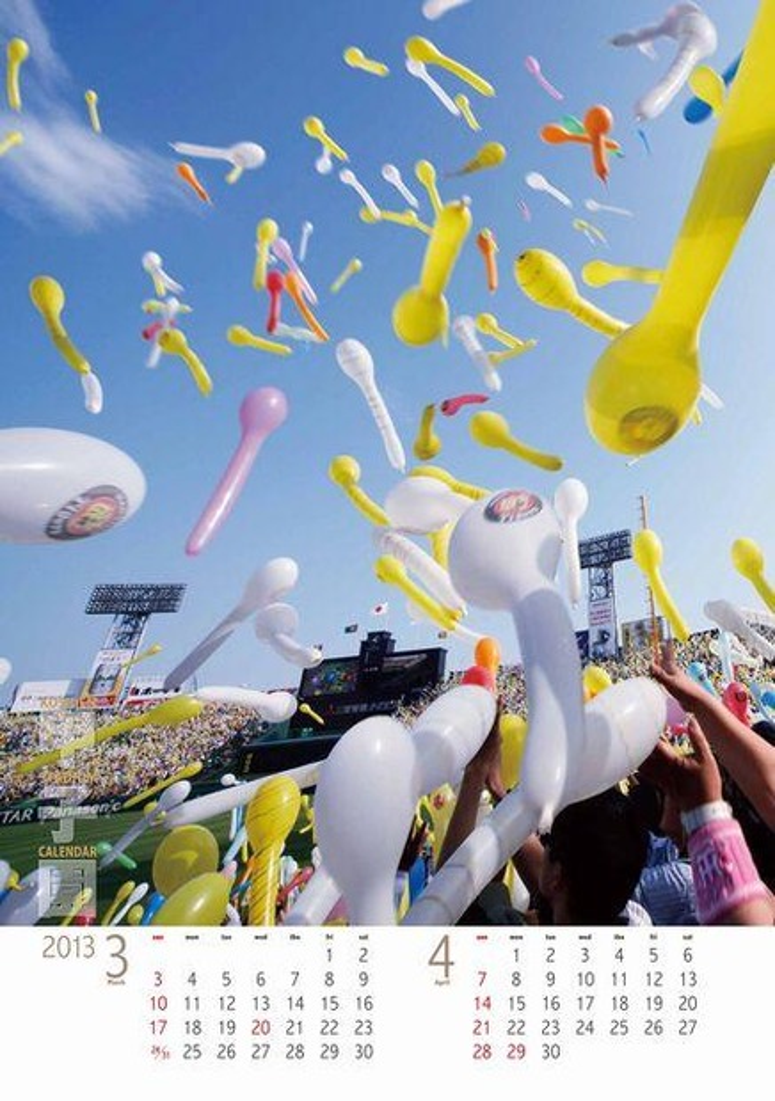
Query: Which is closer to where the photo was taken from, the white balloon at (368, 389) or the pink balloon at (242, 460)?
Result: the pink balloon
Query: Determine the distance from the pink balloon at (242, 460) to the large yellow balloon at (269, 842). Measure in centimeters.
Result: 178.9 centimeters
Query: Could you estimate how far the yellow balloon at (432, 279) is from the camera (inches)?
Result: 134.0 inches
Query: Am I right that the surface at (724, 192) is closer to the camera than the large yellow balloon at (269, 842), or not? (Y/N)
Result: Y
